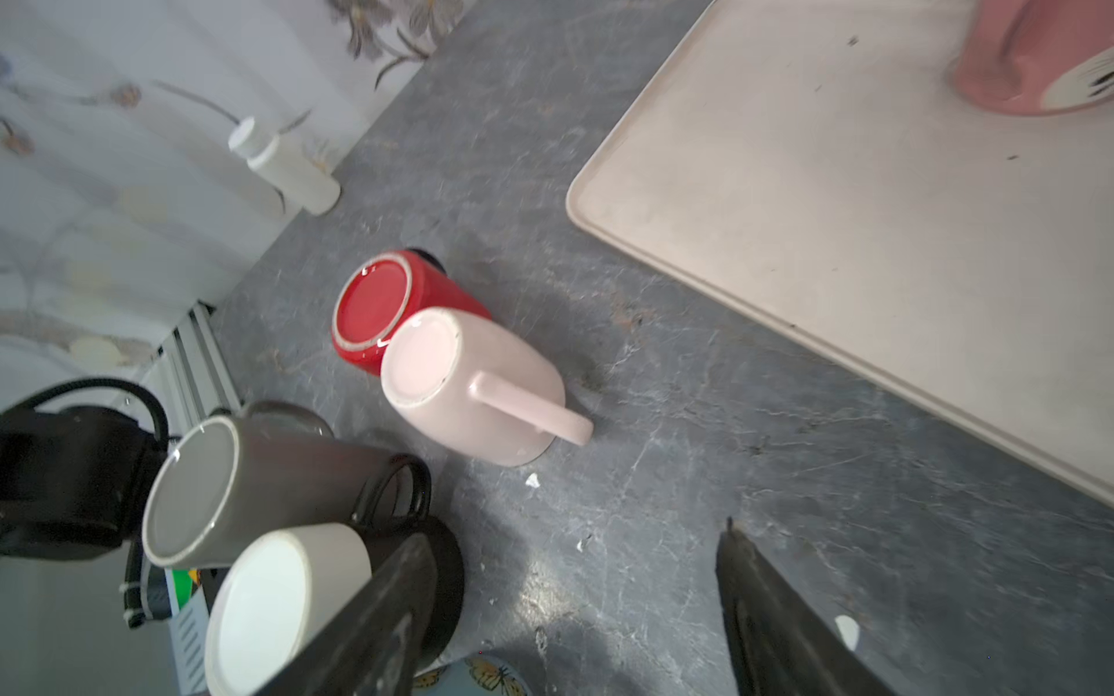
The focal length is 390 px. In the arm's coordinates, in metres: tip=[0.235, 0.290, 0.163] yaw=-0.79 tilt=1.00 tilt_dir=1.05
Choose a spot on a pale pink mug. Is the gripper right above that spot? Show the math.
Pale pink mug: pixel (473, 387)
Spot straight below the gripper: (673, 555)
Gap right in the image ≈ -0.076 m
Gap up in the image ≈ 0.072 m
Image right, in the arm's axes = (cos(yaw), sin(yaw)) = (cos(-0.79), sin(-0.79)) = (0.704, -0.710)
Image up, in the arm's axes = (-sin(yaw), cos(yaw)) = (0.710, 0.704)
Move = gap right × image right + gap up × image up = -0.076 × (0.704, -0.710) + 0.072 × (0.710, 0.704) = (-0.002, 0.105) m
Goal = tip + move = (0.235, 0.290) + (-0.002, 0.105) = (0.233, 0.395) m
Length of the move = √((-0.002)² + 0.105²) = 0.105 m
Lined up (within 0.02 m)? 0.105 ≥ 0.02, so no
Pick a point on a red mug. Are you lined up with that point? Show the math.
Red mug: pixel (396, 283)
Spot straight below the gripper: (673, 555)
Gap right in the image ≈ -0.150 m
Gap up in the image ≈ 0.154 m
Image right, in the arm's axes = (cos(yaw), sin(yaw)) = (cos(-0.79), sin(-0.79)) = (0.704, -0.710)
Image up, in the arm's axes = (-sin(yaw), cos(yaw)) = (0.710, 0.704)
Move = gap right × image right + gap up × image up = -0.150 × (0.704, -0.710) + 0.154 × (0.710, 0.704) = (0.004, 0.215) m
Goal = tip + move = (0.235, 0.290) + (0.004, 0.215) = (0.239, 0.505) m
Length of the move = √(0.004² + 0.215²) = 0.215 m
Lined up (within 0.02 m)? 0.215 ≥ 0.02, so no
